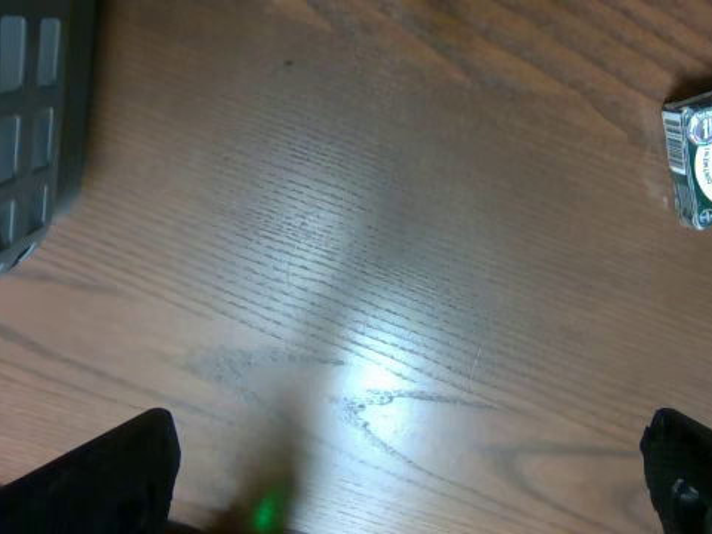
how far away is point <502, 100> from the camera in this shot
about 23.9 cm
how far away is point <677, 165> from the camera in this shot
about 22.7 cm
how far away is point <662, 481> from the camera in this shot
about 8.3 cm
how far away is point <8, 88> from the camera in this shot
about 19.1 cm
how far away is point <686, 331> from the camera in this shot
about 27.3 cm
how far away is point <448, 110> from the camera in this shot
about 24.5 cm
